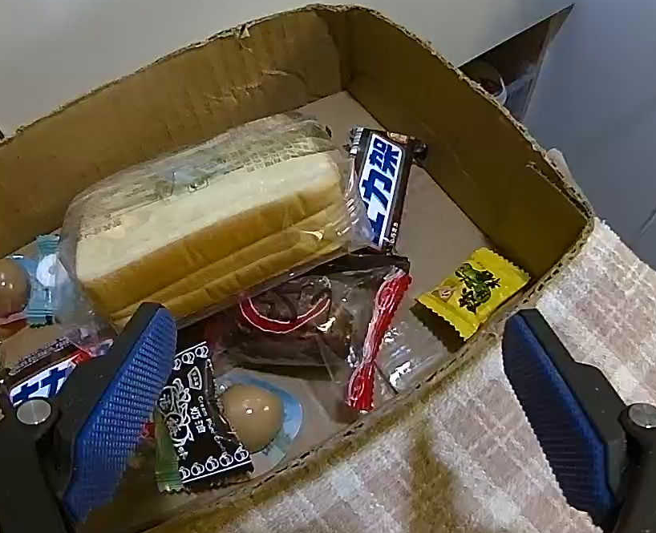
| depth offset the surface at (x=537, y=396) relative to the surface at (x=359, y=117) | -15.9 cm. |
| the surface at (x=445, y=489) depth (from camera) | 17.4 cm. |
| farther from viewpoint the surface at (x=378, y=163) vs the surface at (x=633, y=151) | The surface at (x=633, y=151). |
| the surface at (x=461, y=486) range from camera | 17.3 cm. |
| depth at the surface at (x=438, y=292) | 19.4 cm. |
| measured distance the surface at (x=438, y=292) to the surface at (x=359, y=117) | 11.2 cm. |
